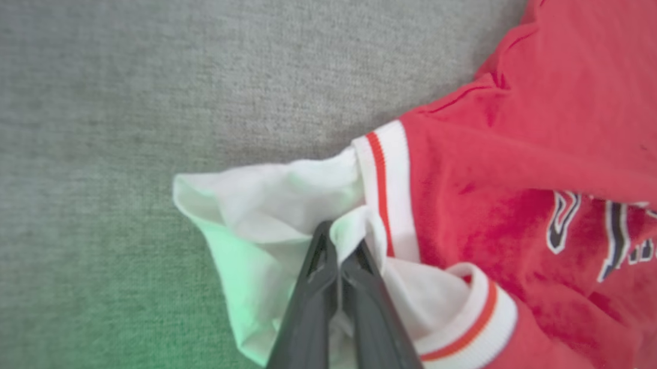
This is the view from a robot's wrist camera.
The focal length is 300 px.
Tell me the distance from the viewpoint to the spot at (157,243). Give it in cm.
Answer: It's 8.5 cm away.
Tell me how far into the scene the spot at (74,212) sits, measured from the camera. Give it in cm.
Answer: Estimated at 8.1 cm.
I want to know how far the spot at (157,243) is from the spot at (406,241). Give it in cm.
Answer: approx 7.9 cm
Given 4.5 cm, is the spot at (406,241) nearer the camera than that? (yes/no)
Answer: No.
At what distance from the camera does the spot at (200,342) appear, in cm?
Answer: Depth: 8.9 cm.
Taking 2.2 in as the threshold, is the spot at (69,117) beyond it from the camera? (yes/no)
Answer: Yes.
